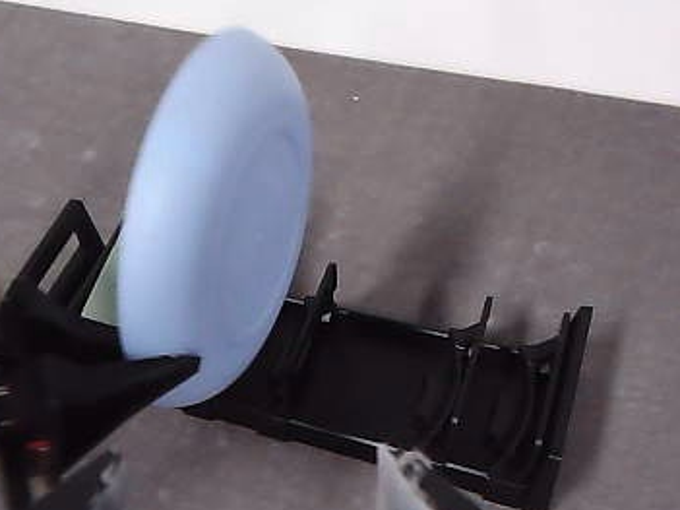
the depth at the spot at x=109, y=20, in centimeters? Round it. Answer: approximately 97 centimeters
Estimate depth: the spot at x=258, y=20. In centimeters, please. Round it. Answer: approximately 91 centimeters
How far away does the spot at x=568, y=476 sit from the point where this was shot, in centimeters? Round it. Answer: approximately 60 centimeters
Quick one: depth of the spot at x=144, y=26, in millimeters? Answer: approximately 955 millimeters
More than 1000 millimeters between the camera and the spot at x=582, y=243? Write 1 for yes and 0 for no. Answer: 0
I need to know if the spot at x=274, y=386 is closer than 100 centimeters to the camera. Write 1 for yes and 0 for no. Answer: 1
